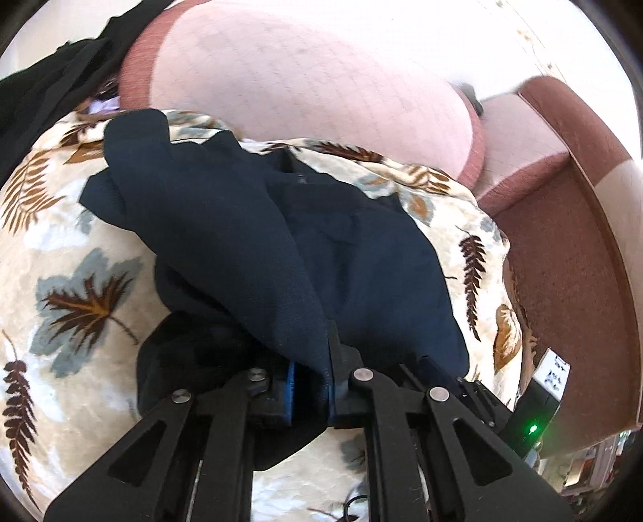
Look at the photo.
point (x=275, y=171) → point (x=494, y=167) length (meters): 0.535
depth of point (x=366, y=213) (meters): 0.280
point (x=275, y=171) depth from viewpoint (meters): 0.286
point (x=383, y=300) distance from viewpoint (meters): 0.248
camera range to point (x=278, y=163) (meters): 0.309
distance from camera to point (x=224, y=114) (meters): 0.315
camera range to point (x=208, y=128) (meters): 0.311
